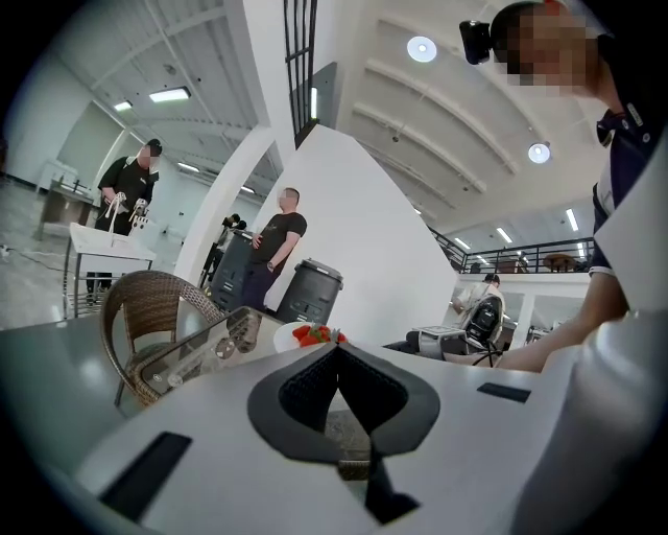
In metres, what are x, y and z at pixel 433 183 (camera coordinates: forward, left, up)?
(5.196, -3.854, 3.300)

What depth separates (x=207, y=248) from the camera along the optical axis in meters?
1.431

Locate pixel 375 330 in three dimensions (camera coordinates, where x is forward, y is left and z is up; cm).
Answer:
(242.4, -64.4, -103.9)

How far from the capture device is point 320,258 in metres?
2.330

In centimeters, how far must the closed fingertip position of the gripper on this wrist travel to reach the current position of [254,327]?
59.2

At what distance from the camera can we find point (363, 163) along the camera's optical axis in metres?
2.518

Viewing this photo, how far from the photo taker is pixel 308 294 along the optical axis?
163.0 cm

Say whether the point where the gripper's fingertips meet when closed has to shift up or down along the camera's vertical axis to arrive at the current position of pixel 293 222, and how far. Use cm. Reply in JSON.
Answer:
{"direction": "up", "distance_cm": 44.7}

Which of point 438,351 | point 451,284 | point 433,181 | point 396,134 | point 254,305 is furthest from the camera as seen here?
point 433,181

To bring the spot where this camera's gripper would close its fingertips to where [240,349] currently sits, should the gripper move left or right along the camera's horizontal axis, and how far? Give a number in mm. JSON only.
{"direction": "left", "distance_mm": 297}

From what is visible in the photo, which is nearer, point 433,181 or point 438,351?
point 438,351

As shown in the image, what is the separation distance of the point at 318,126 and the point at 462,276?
196.37 inches

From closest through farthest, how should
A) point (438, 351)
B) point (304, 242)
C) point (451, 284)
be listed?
point (438, 351) → point (304, 242) → point (451, 284)

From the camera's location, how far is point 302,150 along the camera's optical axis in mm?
2382

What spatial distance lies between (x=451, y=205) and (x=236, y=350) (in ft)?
26.041

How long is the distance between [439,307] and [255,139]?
3.900 m

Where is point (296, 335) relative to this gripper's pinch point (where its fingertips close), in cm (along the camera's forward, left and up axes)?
(13.7, 7.3, -6.2)

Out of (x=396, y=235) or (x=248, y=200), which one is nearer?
(x=396, y=235)

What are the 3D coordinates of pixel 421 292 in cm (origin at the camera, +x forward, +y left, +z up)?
(258.1, -151.6, -44.4)

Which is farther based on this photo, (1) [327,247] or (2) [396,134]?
(2) [396,134]

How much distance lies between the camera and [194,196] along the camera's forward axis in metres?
3.792

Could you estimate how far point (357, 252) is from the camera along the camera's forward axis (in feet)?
7.960

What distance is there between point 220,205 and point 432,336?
194.6cm

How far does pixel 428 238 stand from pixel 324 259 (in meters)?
1.957

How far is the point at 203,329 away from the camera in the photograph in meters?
0.367

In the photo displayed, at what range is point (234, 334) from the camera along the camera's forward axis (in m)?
0.449

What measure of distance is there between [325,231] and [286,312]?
4.383 ft
